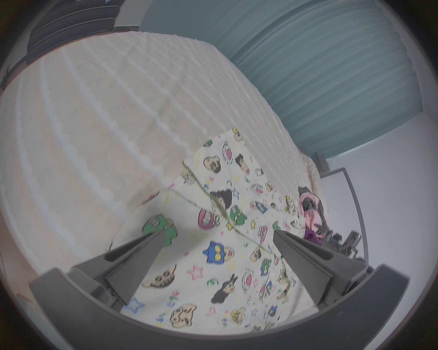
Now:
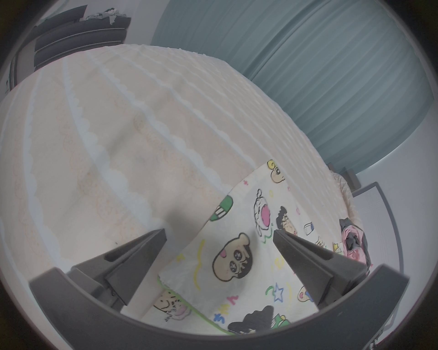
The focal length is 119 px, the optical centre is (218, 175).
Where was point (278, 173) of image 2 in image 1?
[238, 135]
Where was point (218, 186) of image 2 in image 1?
[205, 135]
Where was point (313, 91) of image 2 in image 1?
[294, 80]
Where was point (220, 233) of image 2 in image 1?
[206, 152]
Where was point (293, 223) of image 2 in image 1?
[246, 164]
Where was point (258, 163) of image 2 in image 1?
[227, 129]
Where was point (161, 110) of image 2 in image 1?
[176, 96]
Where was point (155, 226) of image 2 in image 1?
[181, 145]
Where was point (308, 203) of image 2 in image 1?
[263, 160]
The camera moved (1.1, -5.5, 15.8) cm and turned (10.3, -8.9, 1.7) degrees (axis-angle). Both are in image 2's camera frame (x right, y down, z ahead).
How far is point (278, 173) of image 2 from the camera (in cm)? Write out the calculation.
In image 1: (238, 135)
Lens distortion: small
Without the rotation = (238, 135) rotated by (-10.3, 8.9, -1.7) degrees = (255, 156)
Parallax in x = 255 - 278 = -23 px
Pixels from centre = 255 - 218 = 37 px
Depth = (focal length * move right - pixels from centre * move ahead) / parallax = (119 * 1.1 - 37 * 15.8) / (-23) = (130.9 - 584.6) / (-23) = -453.7 / (-23) = 19.7 cm
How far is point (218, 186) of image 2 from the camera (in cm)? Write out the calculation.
In image 1: (205, 135)
Lens distortion: small
Without the rotation = (205, 135) rotated by (-10.3, 8.9, -1.7) degrees = (223, 158)
Parallax in y = 158 - 186 = -28 px
Pixels from centre = 158 - 175 = -17 px
Depth = (focal length * move down - pixels from centre * move ahead) / parallax = (119 * (-5.5) - (-17) * 15.8) / (-28) = (-654.5 - (-268.6)) / (-28) = -385.9 / (-28) = 13.8 cm
